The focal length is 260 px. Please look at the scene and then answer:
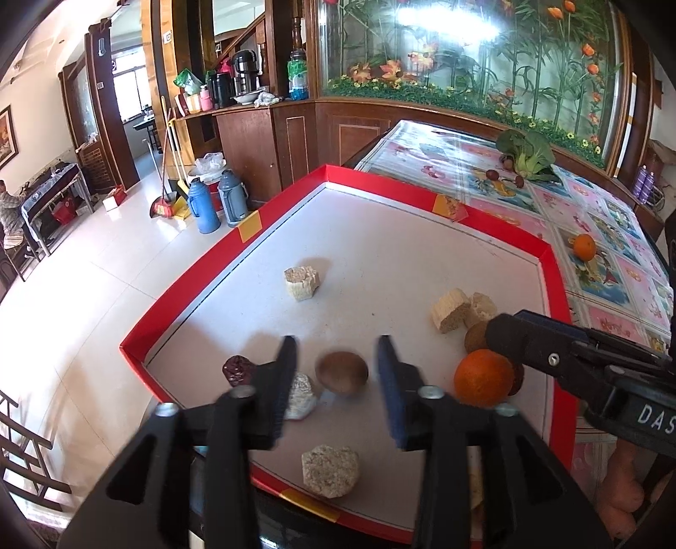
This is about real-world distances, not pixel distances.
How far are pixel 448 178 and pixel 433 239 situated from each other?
18.9 cm

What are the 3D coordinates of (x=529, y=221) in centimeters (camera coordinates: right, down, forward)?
(26.4, -7.8, 27.5)

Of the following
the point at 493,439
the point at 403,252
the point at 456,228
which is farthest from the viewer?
the point at 456,228

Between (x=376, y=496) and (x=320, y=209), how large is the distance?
0.235m

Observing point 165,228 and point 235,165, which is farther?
point 165,228

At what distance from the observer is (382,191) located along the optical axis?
10.14 inches

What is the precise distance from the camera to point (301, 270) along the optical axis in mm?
174

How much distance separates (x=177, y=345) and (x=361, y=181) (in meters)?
0.230

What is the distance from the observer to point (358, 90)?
3.666ft

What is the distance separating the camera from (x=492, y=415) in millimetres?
62

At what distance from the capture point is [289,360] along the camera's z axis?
0.327 ft

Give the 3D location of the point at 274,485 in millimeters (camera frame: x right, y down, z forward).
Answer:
(-25, 87, 82)

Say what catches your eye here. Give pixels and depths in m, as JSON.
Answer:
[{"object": "red-rimmed tray", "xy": [198, 287], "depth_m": 0.165}, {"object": "brown round fruit", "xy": [342, 373], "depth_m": 0.116}, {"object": "dark red date", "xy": [238, 370], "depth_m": 0.124}]

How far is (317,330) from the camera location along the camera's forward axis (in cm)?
15.7

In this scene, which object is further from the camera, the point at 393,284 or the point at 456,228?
the point at 456,228

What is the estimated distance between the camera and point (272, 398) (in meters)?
0.075

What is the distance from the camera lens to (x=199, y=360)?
0.456 feet

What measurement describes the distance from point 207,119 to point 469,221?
2.056 metres
